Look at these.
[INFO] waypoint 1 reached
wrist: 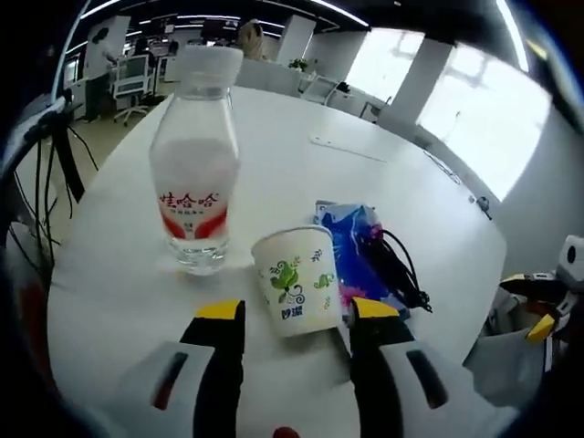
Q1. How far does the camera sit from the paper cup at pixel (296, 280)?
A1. About 13.0 cm.

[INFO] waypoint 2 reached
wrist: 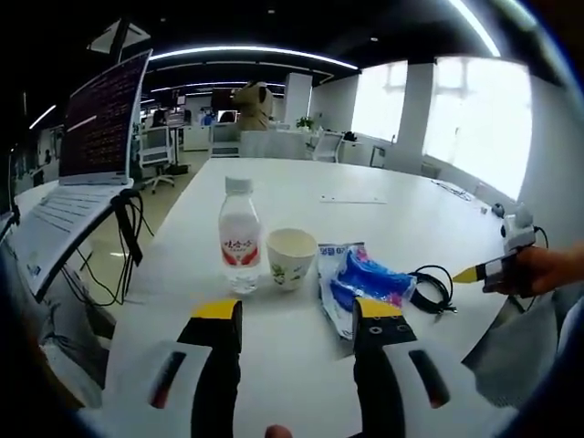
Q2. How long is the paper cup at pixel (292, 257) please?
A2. About 9.5 cm.

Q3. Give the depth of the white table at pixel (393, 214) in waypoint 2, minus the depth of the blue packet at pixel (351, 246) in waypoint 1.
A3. 39.7 cm.

